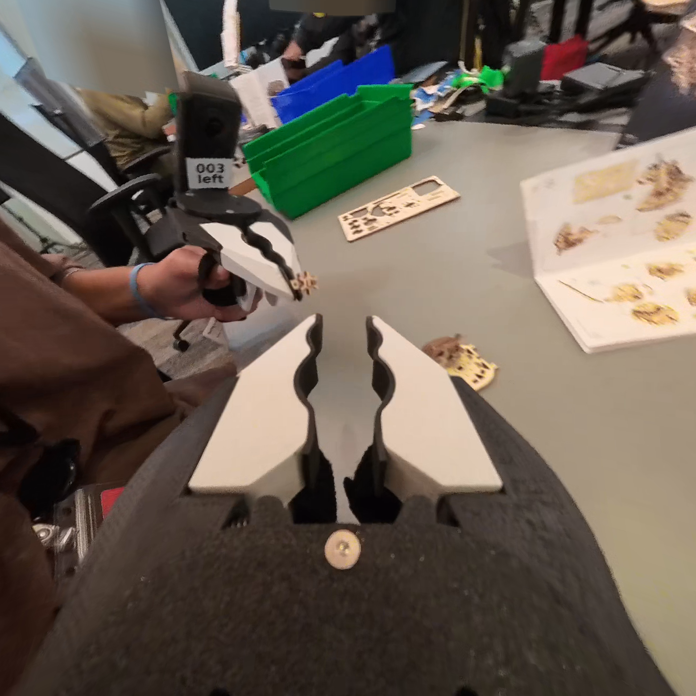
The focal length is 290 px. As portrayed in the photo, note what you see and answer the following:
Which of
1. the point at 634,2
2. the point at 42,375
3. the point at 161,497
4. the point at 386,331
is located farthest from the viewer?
the point at 634,2

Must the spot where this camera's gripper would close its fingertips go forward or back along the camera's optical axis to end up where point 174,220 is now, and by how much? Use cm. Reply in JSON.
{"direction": "forward", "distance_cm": 8.0}

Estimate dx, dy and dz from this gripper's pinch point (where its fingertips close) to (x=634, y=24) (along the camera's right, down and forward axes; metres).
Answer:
(1.957, -2.196, 1.841)

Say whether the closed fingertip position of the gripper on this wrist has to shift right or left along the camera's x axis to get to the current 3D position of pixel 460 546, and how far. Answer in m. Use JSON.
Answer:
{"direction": "right", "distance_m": 0.020}

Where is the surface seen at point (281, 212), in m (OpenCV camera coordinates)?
(-0.134, -0.271, 0.585)

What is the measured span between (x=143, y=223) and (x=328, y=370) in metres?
3.183

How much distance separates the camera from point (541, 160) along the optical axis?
40.4cm

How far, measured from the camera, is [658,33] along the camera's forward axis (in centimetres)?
203.4

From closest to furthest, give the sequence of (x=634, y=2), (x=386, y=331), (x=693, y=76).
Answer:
(x=386, y=331)
(x=693, y=76)
(x=634, y=2)

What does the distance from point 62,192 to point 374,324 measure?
1.464 m

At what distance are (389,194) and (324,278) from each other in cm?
20.6

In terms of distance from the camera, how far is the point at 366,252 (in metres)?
0.397

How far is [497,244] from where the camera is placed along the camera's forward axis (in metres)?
0.325

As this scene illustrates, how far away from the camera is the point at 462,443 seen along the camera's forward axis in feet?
0.237

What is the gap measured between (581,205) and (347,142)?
1.276 feet

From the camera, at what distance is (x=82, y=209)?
105.1 cm

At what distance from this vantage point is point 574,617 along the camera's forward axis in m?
0.042

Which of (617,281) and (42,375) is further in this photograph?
(617,281)

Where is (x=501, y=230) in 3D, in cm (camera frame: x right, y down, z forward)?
(17.8, -13.6, 33.7)

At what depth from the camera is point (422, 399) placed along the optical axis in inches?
3.36

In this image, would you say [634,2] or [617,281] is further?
[634,2]

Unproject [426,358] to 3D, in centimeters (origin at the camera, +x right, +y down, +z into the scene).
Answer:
(2.8, 0.4, 10.3)

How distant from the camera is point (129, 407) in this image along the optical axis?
268 millimetres

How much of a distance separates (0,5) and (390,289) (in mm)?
5644

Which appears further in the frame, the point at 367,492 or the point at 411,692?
the point at 367,492

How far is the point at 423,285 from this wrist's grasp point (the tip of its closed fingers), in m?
0.196

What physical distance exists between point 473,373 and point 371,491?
0.119 metres
